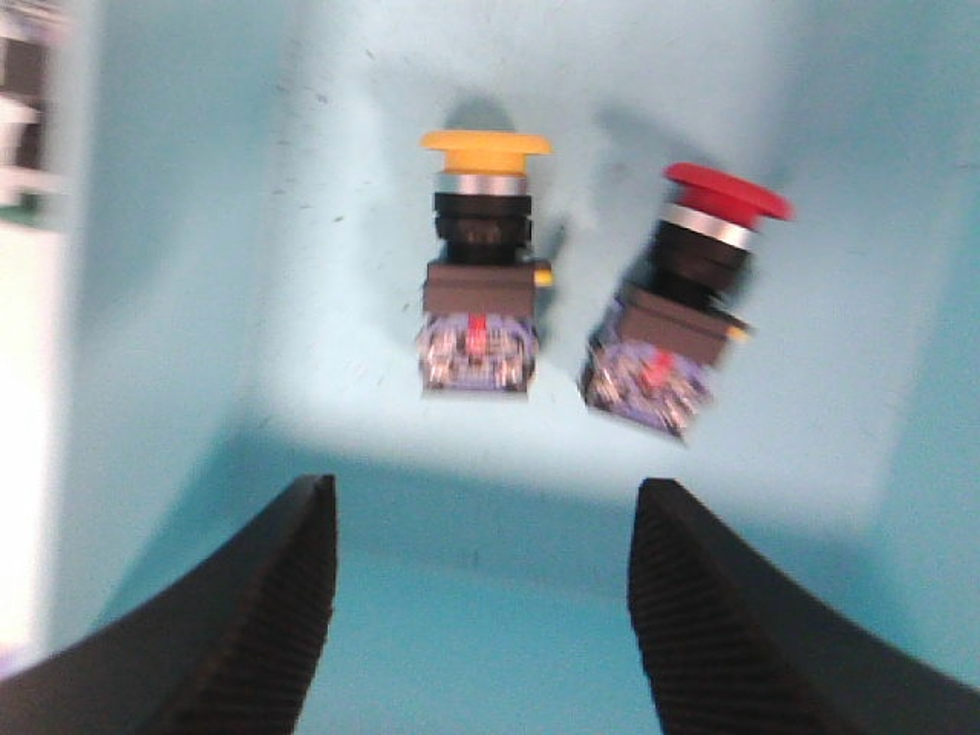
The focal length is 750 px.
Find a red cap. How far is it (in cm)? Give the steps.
Location: (712, 192)
Endpoints: (665, 175), (788, 218)
Size in the image = sqrt((788 - 665)^2 + (218 - 175)^2) = 130 px
Physical size ≈ 3.7 cm
Distance = focal length * physical size / size in the image = 750 * 3.7 / 130 = 21.3 cm
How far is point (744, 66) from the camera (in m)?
0.242
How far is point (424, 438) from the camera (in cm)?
26.3
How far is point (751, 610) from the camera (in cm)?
7.8
